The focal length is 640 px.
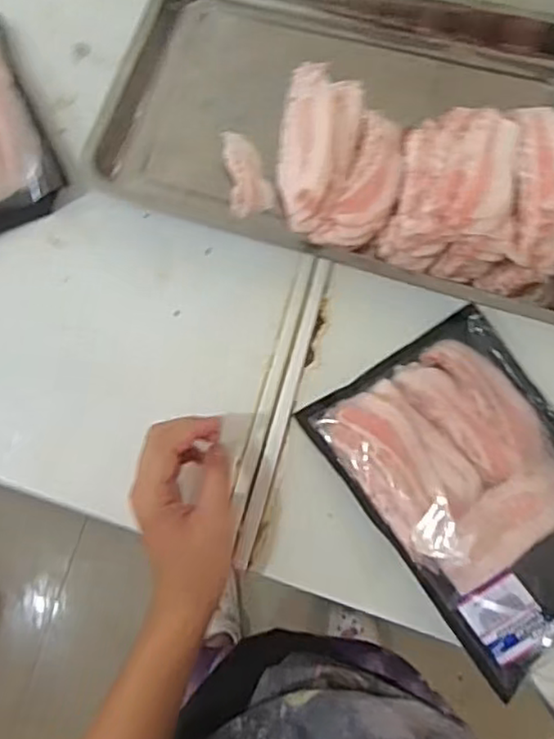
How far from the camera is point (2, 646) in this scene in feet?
4.724

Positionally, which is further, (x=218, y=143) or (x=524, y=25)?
(x=524, y=25)

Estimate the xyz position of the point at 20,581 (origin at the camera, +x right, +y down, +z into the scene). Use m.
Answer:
(-0.571, 0.455, 1.437)

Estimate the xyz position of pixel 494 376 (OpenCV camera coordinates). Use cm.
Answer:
(18.6, 0.1, 59.2)

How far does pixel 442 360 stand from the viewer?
59.4 cm

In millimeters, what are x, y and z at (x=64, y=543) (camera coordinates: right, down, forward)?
(-485, 382, 1469)

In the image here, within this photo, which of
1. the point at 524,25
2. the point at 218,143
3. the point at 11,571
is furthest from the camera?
the point at 11,571

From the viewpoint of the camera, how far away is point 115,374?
22.98 inches

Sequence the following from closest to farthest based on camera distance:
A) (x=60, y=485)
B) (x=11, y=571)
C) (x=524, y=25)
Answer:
(x=60, y=485) < (x=524, y=25) < (x=11, y=571)

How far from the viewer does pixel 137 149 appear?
2.042 ft

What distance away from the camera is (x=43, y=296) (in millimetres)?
577

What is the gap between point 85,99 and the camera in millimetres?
642

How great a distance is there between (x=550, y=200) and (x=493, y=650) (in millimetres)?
351

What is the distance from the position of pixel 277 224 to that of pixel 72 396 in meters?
0.255

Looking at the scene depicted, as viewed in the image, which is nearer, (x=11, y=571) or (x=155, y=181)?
(x=155, y=181)

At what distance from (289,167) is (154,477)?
33.1cm

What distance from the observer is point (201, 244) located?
61.1cm

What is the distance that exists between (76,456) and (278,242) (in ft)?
0.901

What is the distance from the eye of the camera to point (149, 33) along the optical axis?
0.600m

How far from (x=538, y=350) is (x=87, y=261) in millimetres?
449

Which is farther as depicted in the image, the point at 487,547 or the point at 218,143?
the point at 218,143

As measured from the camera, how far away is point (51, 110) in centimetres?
62.2

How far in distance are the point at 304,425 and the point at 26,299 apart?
0.921 feet
